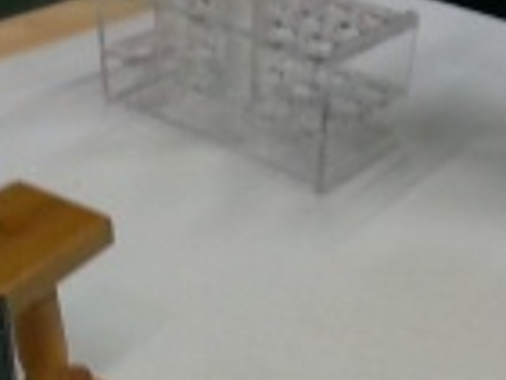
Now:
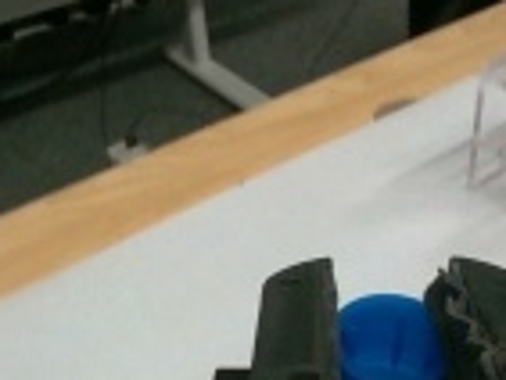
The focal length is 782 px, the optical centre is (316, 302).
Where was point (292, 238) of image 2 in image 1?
out of view
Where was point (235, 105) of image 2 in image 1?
out of view
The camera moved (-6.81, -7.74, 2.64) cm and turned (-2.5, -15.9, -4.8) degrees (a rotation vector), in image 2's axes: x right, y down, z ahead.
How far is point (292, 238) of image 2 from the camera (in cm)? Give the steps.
Same point in image 1: out of view, so can't triangulate
Depth ~ 40.7 cm
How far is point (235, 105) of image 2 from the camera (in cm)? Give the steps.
Same point in image 1: out of view, so can't triangulate
Depth ~ 176.2 cm
